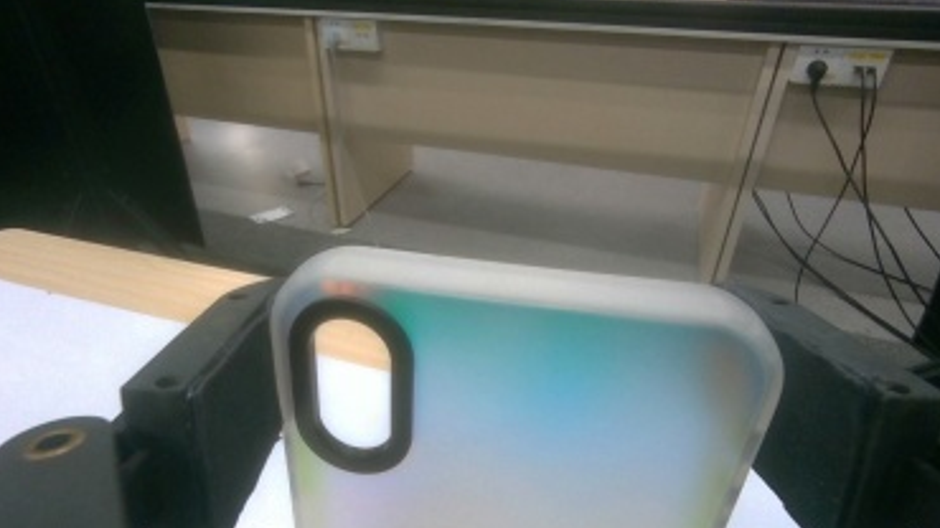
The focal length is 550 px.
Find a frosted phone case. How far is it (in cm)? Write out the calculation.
Pixel: (588, 387)
Endpoints: (285, 412), (771, 412)
Apparent span = 771 - 285 = 486 px
True span: about 7.0 cm
Distance = focal length * true span / apparent span = 550 * 7.0 / 486 = 7.9 cm
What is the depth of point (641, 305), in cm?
7.2
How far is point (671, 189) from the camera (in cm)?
223.4
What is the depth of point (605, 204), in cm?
210.7
